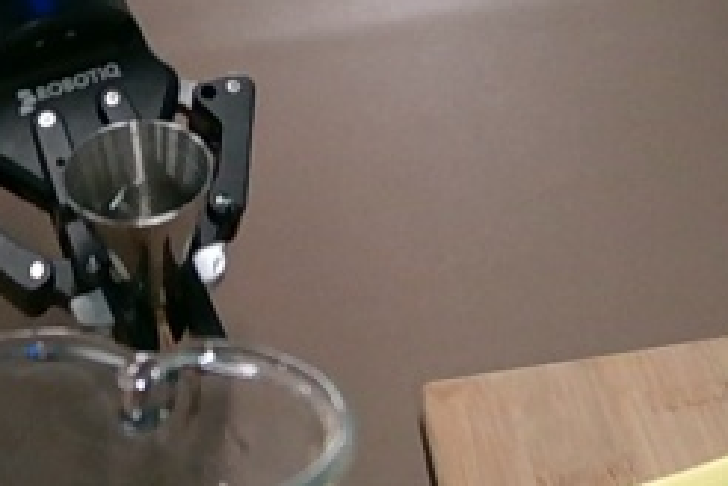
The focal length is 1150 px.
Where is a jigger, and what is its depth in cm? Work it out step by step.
Location: (137, 179)
Opposite edges: (73, 209), (190, 240)
Size in pixels = sqrt((190 - 73)**2 + (240 - 209)**2) = 121 px
Physical size ~ 3.5 cm
Depth = focal length * physical size / size in pixels = 1150 * 3.5 / 121 = 33.3 cm
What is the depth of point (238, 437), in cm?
15.0
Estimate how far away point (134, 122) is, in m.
0.333
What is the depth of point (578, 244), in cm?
53.4
